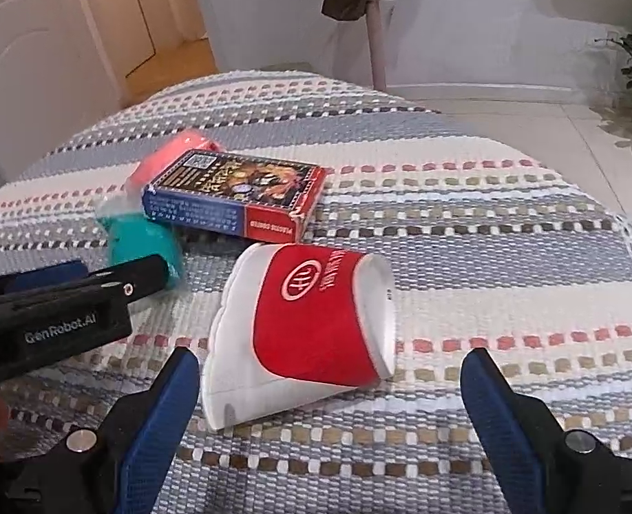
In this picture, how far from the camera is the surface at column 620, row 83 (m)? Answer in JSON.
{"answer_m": 1.43}
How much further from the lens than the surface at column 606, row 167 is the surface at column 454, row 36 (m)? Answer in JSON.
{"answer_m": 0.21}
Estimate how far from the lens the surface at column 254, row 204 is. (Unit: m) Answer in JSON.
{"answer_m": 0.20}
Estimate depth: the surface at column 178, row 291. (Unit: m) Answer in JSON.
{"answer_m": 0.22}
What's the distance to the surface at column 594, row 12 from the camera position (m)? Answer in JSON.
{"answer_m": 1.23}
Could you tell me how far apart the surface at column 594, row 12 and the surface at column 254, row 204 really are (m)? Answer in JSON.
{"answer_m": 1.83}
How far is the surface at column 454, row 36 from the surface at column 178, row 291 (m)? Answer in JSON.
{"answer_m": 1.67}
